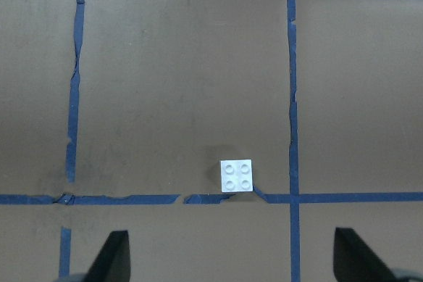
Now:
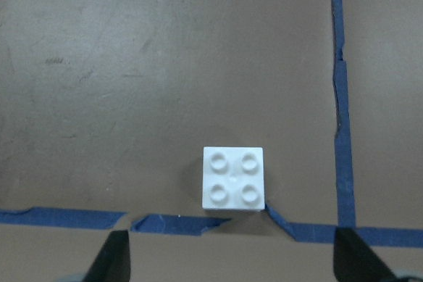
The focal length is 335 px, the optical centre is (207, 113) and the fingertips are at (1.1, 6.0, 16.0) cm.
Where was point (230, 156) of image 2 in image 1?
[235, 165]
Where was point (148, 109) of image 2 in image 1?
[186, 137]
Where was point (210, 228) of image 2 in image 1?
[224, 199]
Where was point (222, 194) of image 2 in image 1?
[232, 185]
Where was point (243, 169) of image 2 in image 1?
[241, 171]
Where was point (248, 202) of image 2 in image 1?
[244, 188]
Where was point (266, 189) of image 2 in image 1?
[253, 179]
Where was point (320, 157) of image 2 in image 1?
[281, 159]
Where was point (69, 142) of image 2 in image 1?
[144, 158]
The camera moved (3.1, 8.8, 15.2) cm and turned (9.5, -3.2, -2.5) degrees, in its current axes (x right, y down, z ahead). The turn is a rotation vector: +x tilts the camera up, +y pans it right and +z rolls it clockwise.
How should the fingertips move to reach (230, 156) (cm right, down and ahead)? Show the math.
Match in image 1: (235, 165)
Lens distortion: small
With the camera's turn undone = (235, 165) rotated by (-9.5, 3.2, 2.5) degrees = (252, 226)
Shift in y = 226 - 156 = 70 px
Pixels from centre = 226 - 113 = 113 px
Depth = (focal length * move down - pixels from centre * move ahead) / shift = (335 * 8.8 - 113 * 15.2) / 70 = (2948 - 1717.6) / 70 = 1230.4 / 70 = 17.6 cm
Right of the camera = (x - centre x) * depth / focal length = (230 - 207) * 17.6 / 335 = 1.2 cm
Down from the camera = (y - centre y) * depth / focal length = (156 - 113) * 17.6 / 335 = 2.3 cm
From the fingertips = (right, down, depth) - fingertips = (1.2, 2.3, 17.6) - (1.1, 6.0, 16.0) = (0.1, -3.7, 1.6) cm
Is that point where the fingertips would close? no
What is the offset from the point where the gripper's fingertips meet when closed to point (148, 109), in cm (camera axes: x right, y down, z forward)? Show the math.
Match in image 1: (186, 137)
Lens distortion: small
With the camera's turn undone = (186, 137) rotated by (-9.5, 3.2, 2.5) degrees = (202, 193)
Shift in y = 193 - 109 = 84 px
Pixels from centre = 193 - 113 = 80 px
Depth = (focal length * move down - pixels from centre * move ahead) / shift = (335 * 8.8 - 80 * 15.2) / 84 = (2948 - 1216) / 84 = 1732 / 84 = 20.6 cm
Right of the camera = (x - centre x) * depth / focal length = (148 - 207) * 20.6 / 335 = -3.6 cm
Down from the camera = (y - centre y) * depth / focal length = (109 - 113) * 20.6 / 335 = -0.2 cm
From the fingertips = (right, down, depth) - fingertips = (-3.6, -0.2, 20.6) - (1.1, 6.0, 16.0) = (-4.7, -6.2, 4.6) cm
Is that point where the fingertips would close? no
